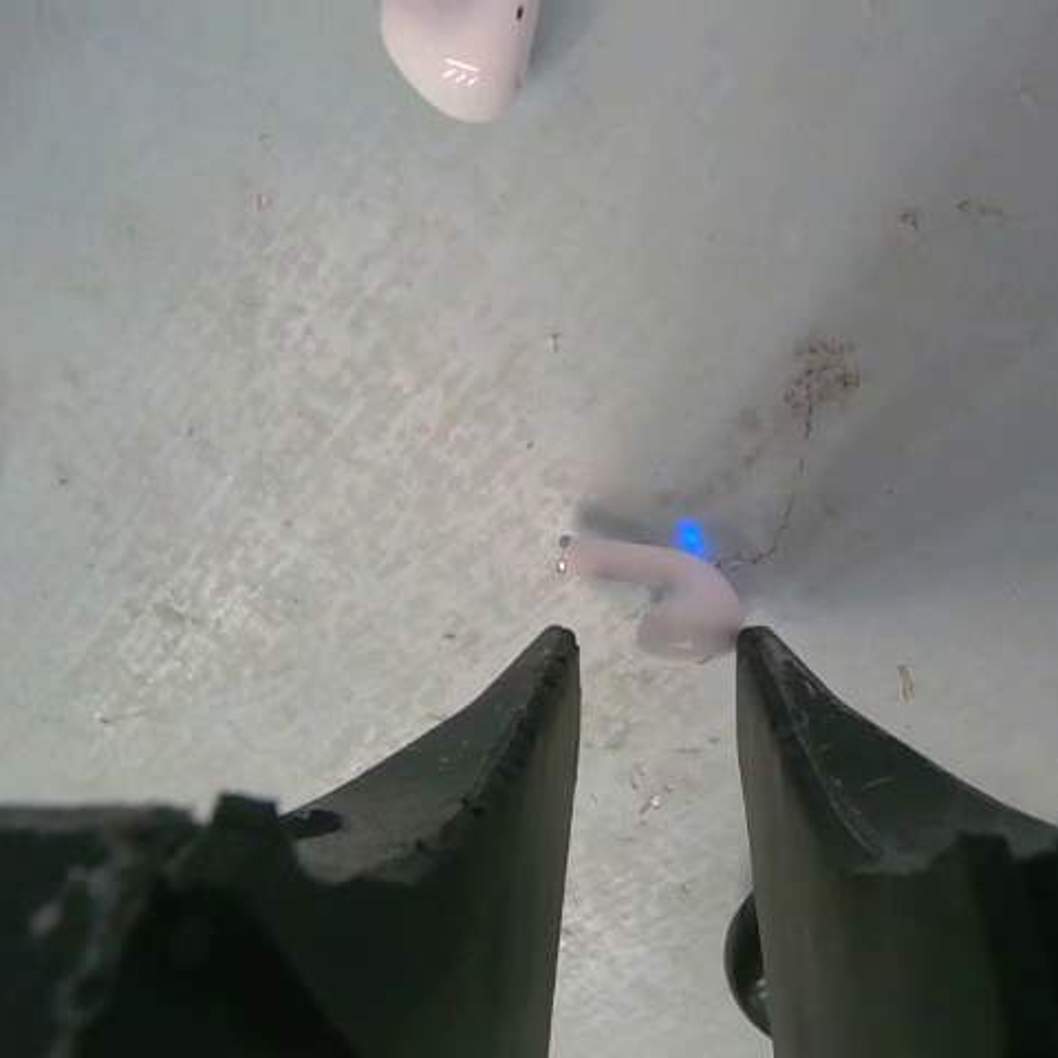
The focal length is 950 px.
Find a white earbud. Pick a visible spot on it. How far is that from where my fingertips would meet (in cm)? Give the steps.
Where the fingertips would meet: at (653, 644), depth ≈ 14.9 cm
White earbud: at (459, 42), depth ≈ 10.9 cm
Ahead = object depth − fingertip depth = 10.9 − 14.9 = -4.0 cm
Right of the fingertips ≈ -2.2 cm
Down from the fingertips ≈ -7.4 cm
Total distance = √(ahead² + right² + down²) = √((-4.0)² + (-2.2)² + (-7.4)²) = 8.7 cm
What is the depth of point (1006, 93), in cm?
11.4
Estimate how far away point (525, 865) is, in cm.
8.6
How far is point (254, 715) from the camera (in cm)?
18.6
